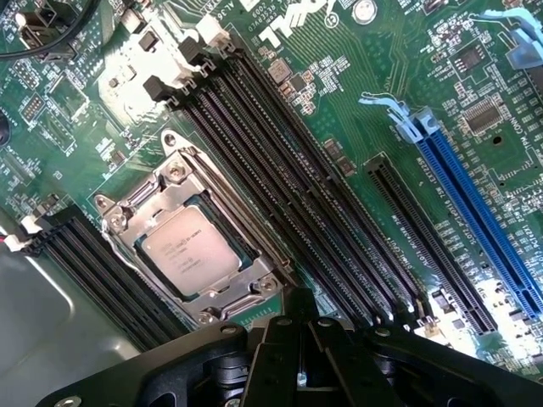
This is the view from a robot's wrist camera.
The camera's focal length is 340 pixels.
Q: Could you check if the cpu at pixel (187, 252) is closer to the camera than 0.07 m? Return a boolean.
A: false
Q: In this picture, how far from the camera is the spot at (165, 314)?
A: about 0.194 m
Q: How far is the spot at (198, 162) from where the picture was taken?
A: about 0.151 m
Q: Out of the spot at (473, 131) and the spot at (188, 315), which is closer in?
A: the spot at (473, 131)
